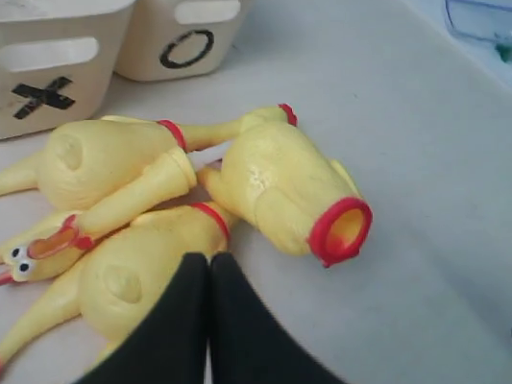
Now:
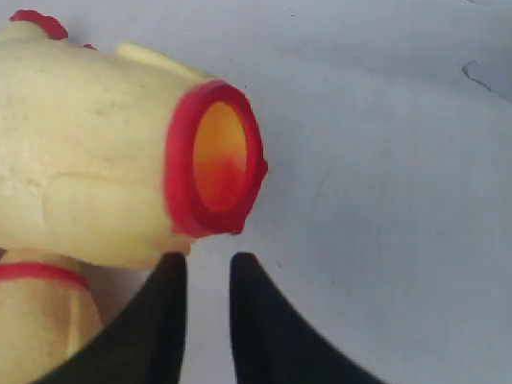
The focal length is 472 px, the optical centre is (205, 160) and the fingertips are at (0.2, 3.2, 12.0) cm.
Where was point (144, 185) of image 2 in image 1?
[310, 215]
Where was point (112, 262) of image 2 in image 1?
[268, 234]
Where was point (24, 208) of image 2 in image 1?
[251, 189]
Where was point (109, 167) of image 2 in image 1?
[299, 199]
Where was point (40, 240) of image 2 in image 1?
[243, 205]
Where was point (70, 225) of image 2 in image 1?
[266, 208]
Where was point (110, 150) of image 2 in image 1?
[305, 193]
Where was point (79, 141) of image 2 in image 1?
[294, 181]
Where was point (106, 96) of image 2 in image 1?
[319, 174]
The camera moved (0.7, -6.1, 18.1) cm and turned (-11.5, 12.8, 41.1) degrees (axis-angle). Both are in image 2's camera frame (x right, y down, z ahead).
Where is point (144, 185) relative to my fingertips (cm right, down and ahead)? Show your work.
Same point in image 1: (310, 215)
Lens distortion: small
Corrected for the turn = (310, 215) rotated by (11.5, -12.8, -41.1) degrees = (189, 82)
Shift in y = 82 − 185 = -103 px
Pixels from centre = 82 − 160 = -78 px
Depth = (focal length × move down − pixels from centre × move ahead) / shift = (472 × (-6.1) − (-78) × 18.1) / (-103) = (-2879.2 − (-1411.8)) / (-103) = -1467.4 / (-103) = 14.2 cm
Right of the camera = (x − centre x) × depth / focal length = (144 − 205) × 14.2 / 472 = -1.8 cm
Down from the camera = (y − centre y) × depth / focal length = (185 − 160) × 14.2 / 472 = 0.8 cm
From the fingertips = (right, down, depth) − fingertips = (-1.8, 0.8, 14.2) − (0.2, 3.2, 12.0) = (-2.0, -2.4, 2.2) cm
Is that point where the fingertips would close? no
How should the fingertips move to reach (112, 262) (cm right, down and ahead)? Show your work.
Same point in image 1: (268, 234)
Lens distortion: small
Corrected for the turn = (268, 234) rotated by (11.5, -12.8, -41.1) degrees = (171, 123)
Shift in y = 123 − 262 = -139 px
Pixels from centre = 123 − 160 = -37 px
Depth = (focal length × move down − pixels from centre × move ahead) / shift = (472 × (-6.1) − (-37) × 18.1) / (-139) = (-2879.2 − (-669.7)) / (-139) = -2209.5 / (-139) = 15.9 cm
Right of the camera = (x − centre x) × depth / focal length = (112 − 205) × 15.9 / 472 = -3.1 cm
Down from the camera = (y − centre y) × depth / focal length = (262 − 160) × 15.9 / 472 = 3.4 cm
From the fingertips = (right, down, depth) − fingertips = (-3.1, 3.4, 15.9) − (0.2, 3.2, 12.0) = (-3.3, 0.2, 3.9) cm
Is that point where the fingertips would close? no
